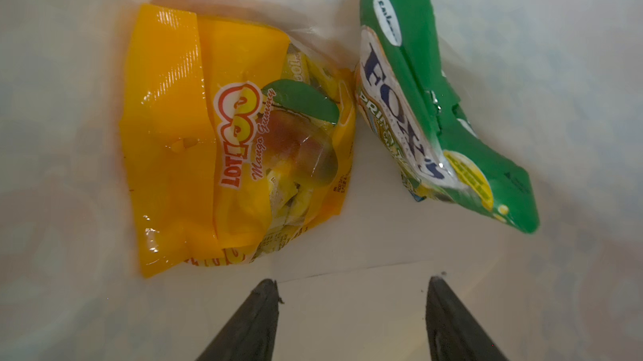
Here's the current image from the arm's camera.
How should the jaws travel relative to themselves to get to the yellow packet near 236,125 in metres? A rough figure will do.

left: 0.06, up: 0.03, forward: 0.07

Tell me how to nudge the arm so it's aiming right at the narrow green packet near 406,99. Give it in metres. A rough figure will do.

right: 0.03, up: 0.05

find the forward offset of the narrow green packet near 406,99 from the fingertips along the gripper's axis
Give it in metres. A rough figure will do. Leave out the unit.

0.06

